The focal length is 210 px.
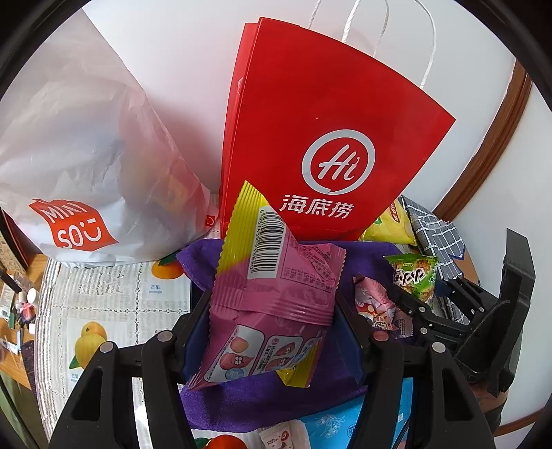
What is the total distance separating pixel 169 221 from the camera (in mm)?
202

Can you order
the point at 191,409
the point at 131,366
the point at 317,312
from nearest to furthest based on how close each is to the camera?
the point at 131,366 < the point at 317,312 < the point at 191,409

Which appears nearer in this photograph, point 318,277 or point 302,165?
point 318,277

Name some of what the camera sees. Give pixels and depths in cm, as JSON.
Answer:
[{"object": "purple cloth", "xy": [248, 397], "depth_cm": 17.6}, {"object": "pink-and-yellow snack packet", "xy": [276, 287], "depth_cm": 8.6}, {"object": "bench", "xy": [114, 294], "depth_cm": 20.3}]

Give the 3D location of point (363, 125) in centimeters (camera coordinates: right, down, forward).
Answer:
(8.4, -10.6, 16.3)

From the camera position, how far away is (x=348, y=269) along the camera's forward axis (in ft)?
1.02

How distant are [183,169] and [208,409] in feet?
0.80

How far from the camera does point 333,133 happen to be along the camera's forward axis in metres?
0.17

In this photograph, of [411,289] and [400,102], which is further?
[411,289]

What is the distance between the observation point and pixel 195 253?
226mm

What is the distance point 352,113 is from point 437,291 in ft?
0.68

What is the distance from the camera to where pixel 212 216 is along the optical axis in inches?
11.92

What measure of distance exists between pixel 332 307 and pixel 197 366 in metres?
0.07

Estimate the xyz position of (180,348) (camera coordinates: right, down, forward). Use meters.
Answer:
(-0.035, 0.041, 0.067)

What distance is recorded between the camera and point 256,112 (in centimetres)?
14.5

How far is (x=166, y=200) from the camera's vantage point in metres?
0.19

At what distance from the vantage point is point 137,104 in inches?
4.67

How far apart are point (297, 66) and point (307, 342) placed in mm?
177
